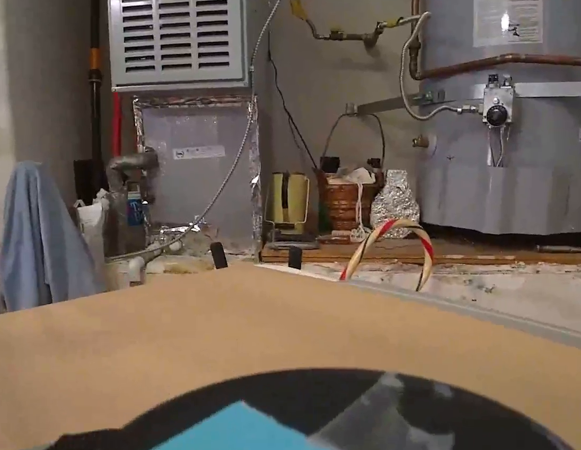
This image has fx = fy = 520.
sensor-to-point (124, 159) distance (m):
1.50
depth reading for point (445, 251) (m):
1.43
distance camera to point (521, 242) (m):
1.51
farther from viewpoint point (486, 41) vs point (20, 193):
point (486, 41)
